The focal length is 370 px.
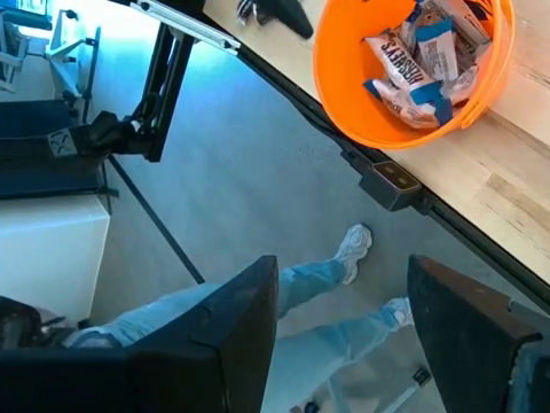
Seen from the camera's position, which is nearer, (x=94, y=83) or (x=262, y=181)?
(x=262, y=181)

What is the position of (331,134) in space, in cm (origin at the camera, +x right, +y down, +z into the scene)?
(6.9, -8.6, 44.5)

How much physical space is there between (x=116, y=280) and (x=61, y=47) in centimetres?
187.0

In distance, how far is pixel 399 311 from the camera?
129.4 cm

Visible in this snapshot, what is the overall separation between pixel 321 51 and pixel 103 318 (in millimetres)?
3713

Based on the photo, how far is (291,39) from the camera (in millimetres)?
479

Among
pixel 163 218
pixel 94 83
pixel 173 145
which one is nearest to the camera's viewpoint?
pixel 173 145

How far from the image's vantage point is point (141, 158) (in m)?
2.640

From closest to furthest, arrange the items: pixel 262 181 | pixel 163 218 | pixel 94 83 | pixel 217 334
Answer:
pixel 217 334, pixel 262 181, pixel 163 218, pixel 94 83

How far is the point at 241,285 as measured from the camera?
3.36 inches

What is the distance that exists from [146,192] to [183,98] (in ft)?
2.577

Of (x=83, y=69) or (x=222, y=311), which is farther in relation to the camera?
(x=83, y=69)

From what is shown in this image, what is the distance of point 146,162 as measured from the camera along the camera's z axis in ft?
8.514

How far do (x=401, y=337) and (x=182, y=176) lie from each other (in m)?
1.536

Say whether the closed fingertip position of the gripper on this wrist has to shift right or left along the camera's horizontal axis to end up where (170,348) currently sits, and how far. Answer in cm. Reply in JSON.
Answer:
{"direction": "left", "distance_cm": 3.8}

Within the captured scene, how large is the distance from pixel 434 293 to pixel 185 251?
239.1 cm

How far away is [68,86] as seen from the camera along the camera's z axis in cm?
309.8

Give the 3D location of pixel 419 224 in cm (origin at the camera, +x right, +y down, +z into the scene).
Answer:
(50.8, 6.2, 126.0)

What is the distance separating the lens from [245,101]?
1.814 metres

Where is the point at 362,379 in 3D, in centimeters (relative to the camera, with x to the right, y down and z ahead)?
(37.2, 73.0, 154.1)

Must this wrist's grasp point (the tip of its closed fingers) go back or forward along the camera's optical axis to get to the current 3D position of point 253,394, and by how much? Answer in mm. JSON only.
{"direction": "back", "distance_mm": 28}

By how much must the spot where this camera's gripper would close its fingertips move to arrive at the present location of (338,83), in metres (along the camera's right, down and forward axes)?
(0.035, -0.128, 0.218)

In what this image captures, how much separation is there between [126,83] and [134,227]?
101.5cm

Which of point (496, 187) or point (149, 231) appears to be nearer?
point (496, 187)

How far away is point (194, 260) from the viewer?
2.325 meters

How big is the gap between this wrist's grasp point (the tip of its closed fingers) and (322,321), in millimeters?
1631

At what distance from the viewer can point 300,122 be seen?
5.215ft
